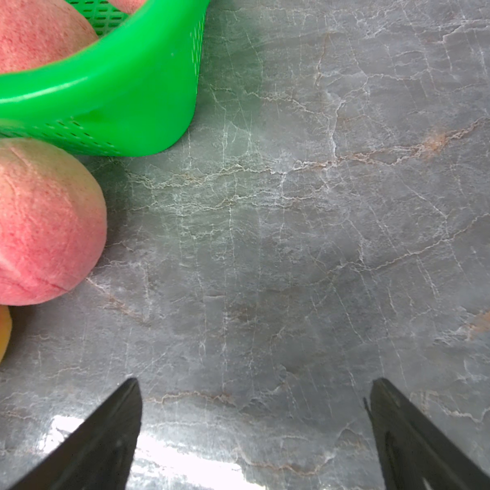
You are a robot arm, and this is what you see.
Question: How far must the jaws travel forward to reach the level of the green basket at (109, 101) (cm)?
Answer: Approx. 3.5 cm.

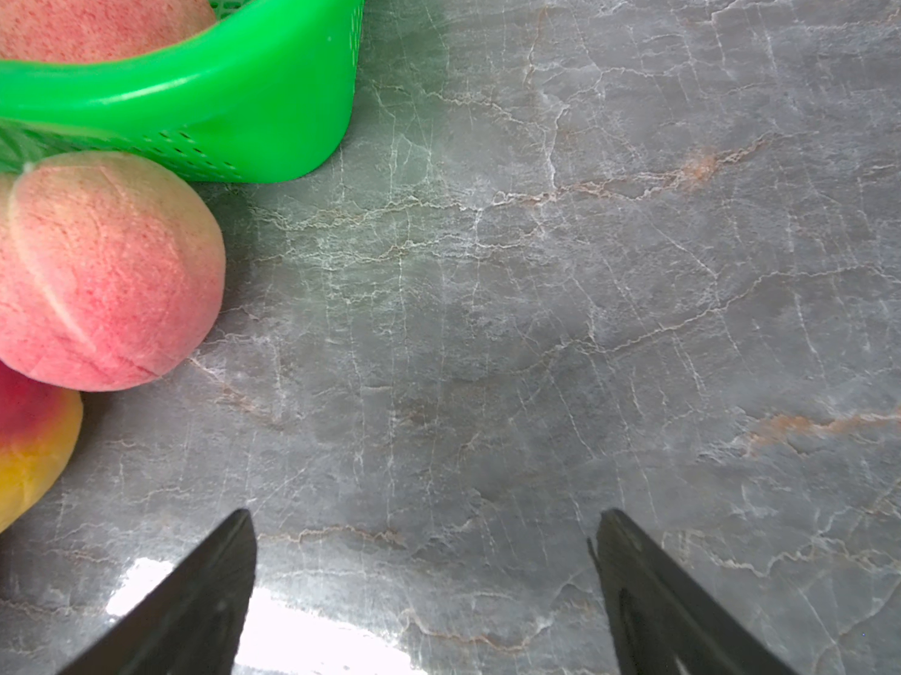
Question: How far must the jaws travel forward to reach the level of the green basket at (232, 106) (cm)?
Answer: Approx. 3.7 cm.

